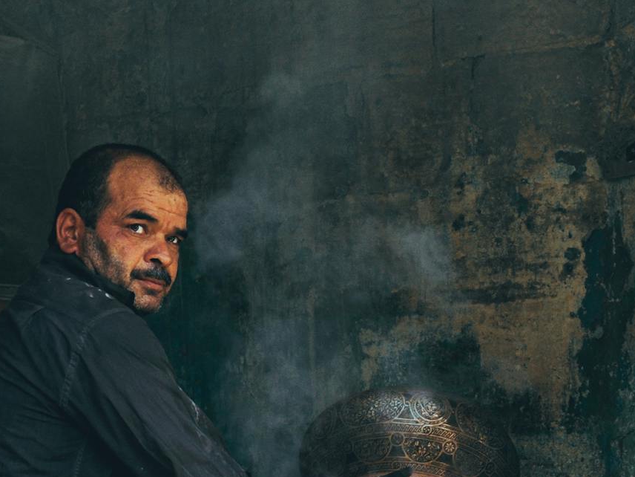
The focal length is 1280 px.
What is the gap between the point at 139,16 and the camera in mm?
5017

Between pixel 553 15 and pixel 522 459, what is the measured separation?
139 centimetres

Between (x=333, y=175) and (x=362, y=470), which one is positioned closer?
(x=362, y=470)

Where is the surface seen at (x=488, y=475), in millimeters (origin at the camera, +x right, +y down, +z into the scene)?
(467, 647, 3487)

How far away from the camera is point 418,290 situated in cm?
428

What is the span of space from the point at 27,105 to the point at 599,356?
242 cm

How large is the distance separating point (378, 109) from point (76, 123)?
4.48 feet

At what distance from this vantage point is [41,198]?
497 centimetres

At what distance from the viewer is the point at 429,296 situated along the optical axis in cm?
426

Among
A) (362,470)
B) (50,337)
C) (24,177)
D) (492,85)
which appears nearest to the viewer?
(50,337)

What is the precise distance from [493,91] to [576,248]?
58 centimetres

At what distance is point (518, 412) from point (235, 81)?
1625 mm

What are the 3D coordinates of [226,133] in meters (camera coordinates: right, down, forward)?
(-0.34, -0.39, 4.76)

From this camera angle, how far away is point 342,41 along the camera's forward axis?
4.53 m

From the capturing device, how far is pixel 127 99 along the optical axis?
502cm

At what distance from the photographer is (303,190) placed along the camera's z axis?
457 cm

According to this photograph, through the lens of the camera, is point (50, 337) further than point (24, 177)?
No

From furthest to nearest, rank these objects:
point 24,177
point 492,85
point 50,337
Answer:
point 24,177
point 492,85
point 50,337

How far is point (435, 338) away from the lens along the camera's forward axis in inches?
167

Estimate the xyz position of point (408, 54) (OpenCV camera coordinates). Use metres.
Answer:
(0.30, -0.61, 4.37)

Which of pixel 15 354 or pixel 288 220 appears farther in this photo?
pixel 288 220

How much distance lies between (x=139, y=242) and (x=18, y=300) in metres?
0.32

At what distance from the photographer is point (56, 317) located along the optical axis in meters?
2.65
